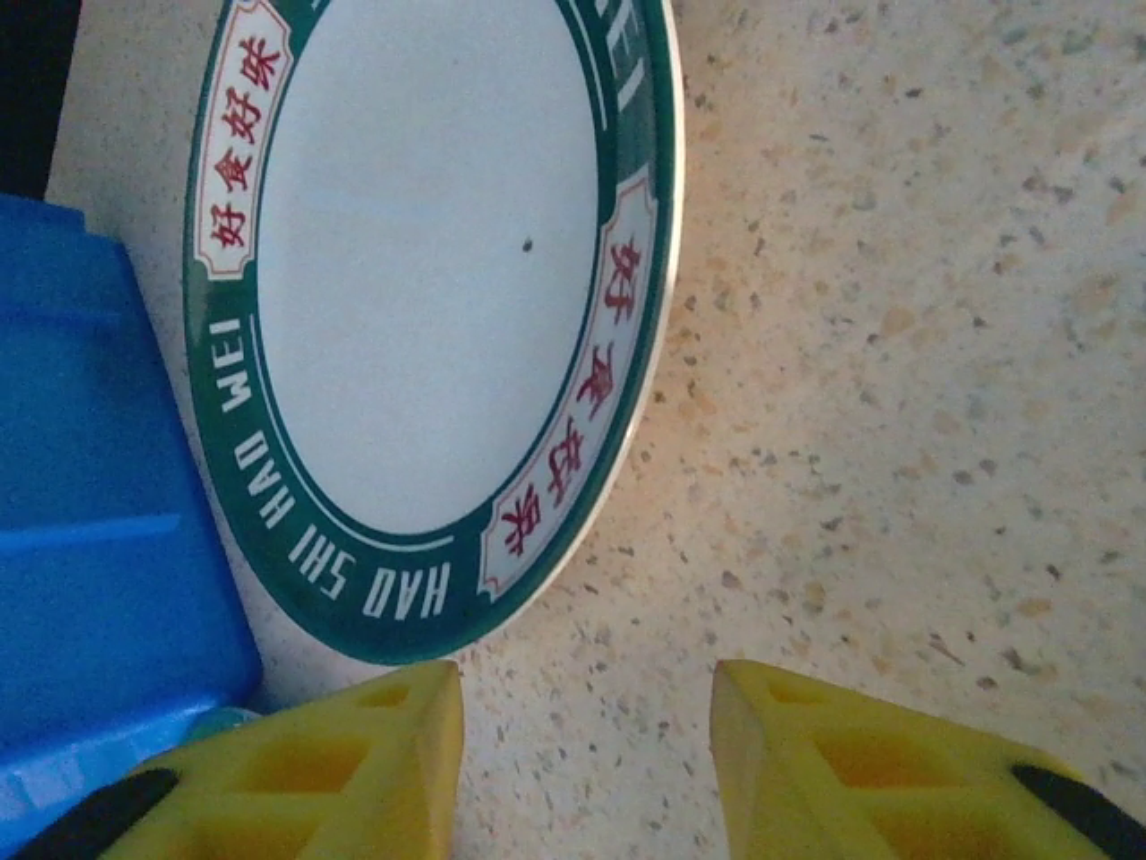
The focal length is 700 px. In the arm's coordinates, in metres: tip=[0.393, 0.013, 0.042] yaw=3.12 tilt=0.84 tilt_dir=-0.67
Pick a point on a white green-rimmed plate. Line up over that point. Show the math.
White green-rimmed plate: at (432, 240)
Spot straight below the gripper: (712, 645)
Offset right in the image ~ -0.068 m
Offset up in the image ~ 0.081 m
Image right, in the arm's axes = (cos(yaw), sin(yaw)) = (cos(3.12), sin(3.12)) = (-1.000, 0.022)
Image up, in the arm's axes = (-sin(yaw), cos(yaw)) = (-0.022, -1.000)
Move = offset right * image right + offset up * image up = -0.068 * (-1.000, 0.022) + 0.081 * (-0.022, -1.000) = (0.066, -0.082) m
Target = tip + move = (0.393, 0.013) + (0.066, -0.082) = (0.459, -0.069) m
Distance to move = sqrt(0.066**2 + (-0.082)**2) = 0.105 m
Lined up already (within 0.02 m)? 0.105 >= 0.02, so no
